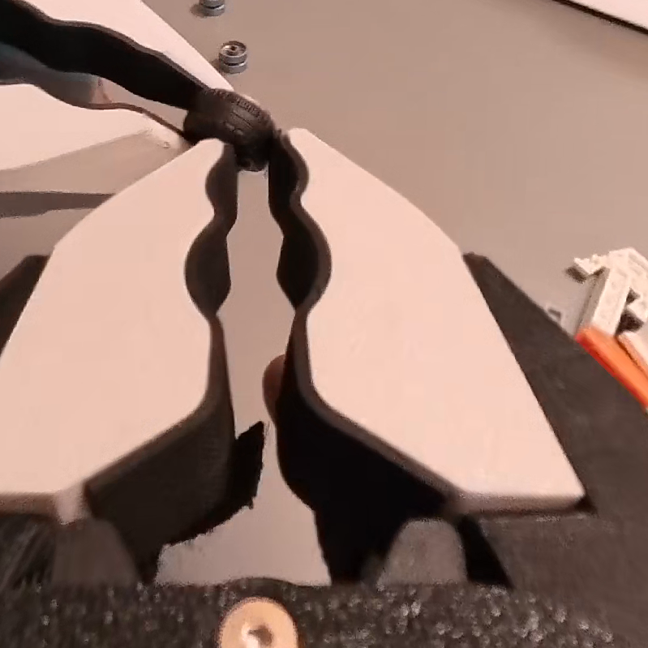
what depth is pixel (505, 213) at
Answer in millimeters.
275 mm
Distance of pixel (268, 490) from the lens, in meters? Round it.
0.21 m
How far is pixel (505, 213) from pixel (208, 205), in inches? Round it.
8 in
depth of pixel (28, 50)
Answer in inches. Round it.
5 in
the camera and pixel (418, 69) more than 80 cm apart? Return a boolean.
False
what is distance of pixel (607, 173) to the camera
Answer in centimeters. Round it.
30 cm
